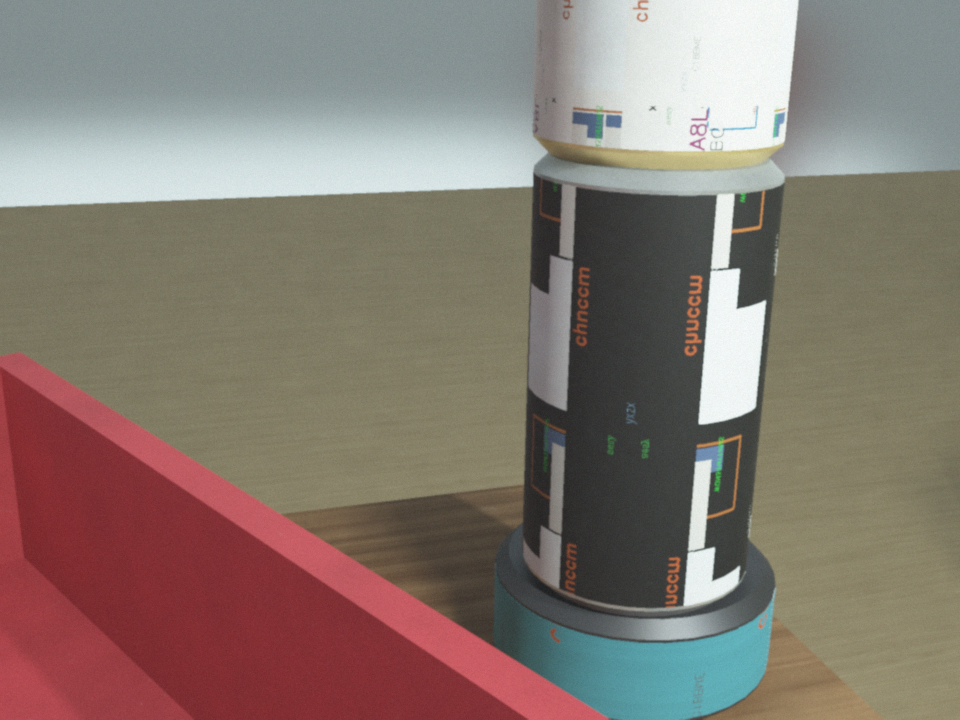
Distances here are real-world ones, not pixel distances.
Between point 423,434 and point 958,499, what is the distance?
0.972 meters

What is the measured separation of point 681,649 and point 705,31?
0.162 metres

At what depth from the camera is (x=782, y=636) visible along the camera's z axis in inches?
14.36

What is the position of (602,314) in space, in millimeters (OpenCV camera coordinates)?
(31, -11, 282)

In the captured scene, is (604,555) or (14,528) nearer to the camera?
(604,555)

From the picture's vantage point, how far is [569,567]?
1.010ft

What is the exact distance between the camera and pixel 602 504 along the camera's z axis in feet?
0.974

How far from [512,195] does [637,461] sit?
4.510 meters

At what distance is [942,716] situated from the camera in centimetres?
135.3

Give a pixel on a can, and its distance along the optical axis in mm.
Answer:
[646, 379], 283 mm

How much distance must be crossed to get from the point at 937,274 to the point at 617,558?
3.510m

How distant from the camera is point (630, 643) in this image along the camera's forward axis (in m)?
0.306

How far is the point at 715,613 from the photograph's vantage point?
312mm

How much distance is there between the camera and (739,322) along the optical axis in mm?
284

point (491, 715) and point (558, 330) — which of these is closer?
point (491, 715)

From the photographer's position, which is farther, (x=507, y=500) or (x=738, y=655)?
(x=507, y=500)

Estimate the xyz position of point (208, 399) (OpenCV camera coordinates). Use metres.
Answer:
(-0.568, 0.083, 2.350)

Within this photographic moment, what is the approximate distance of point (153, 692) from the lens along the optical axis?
0.326 m
